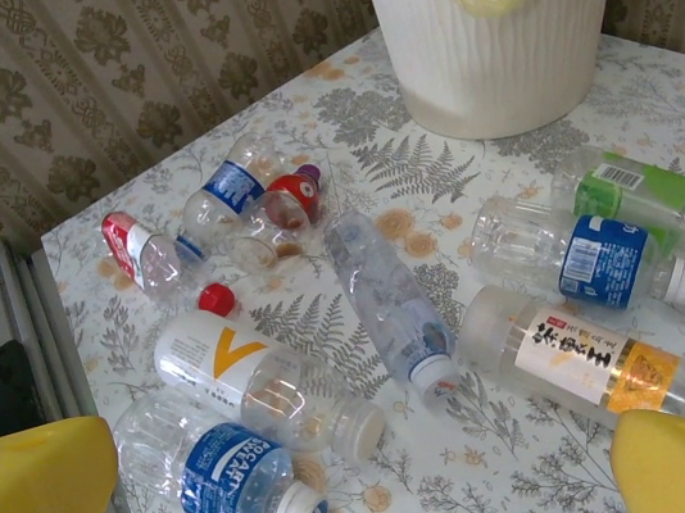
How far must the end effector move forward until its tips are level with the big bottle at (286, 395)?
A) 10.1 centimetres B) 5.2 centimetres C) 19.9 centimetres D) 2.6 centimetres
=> C) 19.9 centimetres
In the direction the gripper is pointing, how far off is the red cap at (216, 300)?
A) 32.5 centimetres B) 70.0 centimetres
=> A) 32.5 centimetres
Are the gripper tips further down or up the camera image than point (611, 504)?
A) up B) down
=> A) up
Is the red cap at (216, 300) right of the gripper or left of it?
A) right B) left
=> B) left
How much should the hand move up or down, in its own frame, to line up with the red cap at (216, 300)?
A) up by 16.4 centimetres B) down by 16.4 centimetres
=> B) down by 16.4 centimetres
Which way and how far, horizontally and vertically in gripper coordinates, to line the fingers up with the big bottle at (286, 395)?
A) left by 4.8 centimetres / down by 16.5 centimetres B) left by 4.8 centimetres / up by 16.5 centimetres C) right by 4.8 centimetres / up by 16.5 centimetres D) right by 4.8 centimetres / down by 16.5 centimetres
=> A) left by 4.8 centimetres / down by 16.5 centimetres
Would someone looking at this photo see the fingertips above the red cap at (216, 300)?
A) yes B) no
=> B) no
